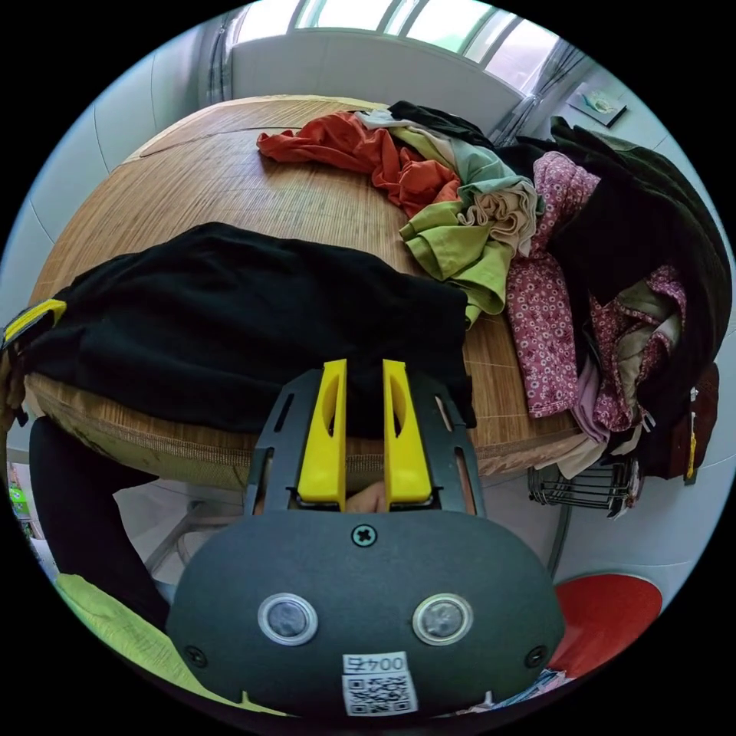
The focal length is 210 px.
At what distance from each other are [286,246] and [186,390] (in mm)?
263

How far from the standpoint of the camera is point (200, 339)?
243mm

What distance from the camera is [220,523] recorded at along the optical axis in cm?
66.0

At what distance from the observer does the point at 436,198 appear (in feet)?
1.331

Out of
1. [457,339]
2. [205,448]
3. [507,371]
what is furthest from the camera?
[507,371]

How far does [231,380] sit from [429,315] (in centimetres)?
29.6

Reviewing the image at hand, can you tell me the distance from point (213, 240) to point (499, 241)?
0.580m

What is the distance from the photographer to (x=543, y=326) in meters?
0.382

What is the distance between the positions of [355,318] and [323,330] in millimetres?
50

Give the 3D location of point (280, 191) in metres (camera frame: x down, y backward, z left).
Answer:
(-0.438, -0.379, 0.215)

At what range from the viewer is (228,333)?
25.1cm

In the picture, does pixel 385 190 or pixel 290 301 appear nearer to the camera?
pixel 290 301

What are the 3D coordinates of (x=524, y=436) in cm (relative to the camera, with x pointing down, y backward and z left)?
(13.1, -36.3, -32.1)

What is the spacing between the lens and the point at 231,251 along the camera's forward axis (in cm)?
27.0

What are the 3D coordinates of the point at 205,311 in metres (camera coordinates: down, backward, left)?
(-0.087, -0.242, 0.231)

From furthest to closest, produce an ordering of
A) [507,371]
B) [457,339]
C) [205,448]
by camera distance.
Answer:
[507,371]
[457,339]
[205,448]

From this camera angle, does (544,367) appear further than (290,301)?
Yes

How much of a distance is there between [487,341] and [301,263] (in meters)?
0.380

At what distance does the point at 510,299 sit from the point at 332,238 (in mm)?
414

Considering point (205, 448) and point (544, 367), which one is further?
point (544, 367)

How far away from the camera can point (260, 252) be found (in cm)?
28.0

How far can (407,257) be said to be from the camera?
410 millimetres

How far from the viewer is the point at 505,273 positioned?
14.36 inches
